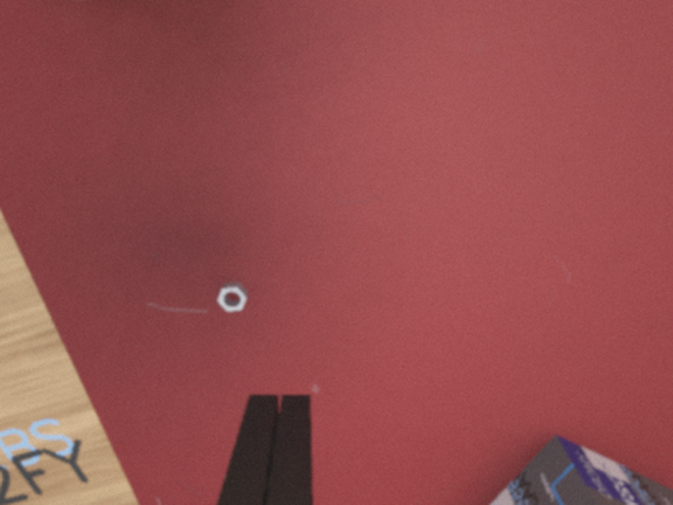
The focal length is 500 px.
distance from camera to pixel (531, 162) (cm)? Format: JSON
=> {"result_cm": 17.6}
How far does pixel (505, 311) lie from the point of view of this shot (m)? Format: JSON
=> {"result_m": 0.199}
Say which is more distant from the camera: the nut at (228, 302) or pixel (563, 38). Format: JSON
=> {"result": "nut at (228, 302)"}
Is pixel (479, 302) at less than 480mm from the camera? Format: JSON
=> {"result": true}
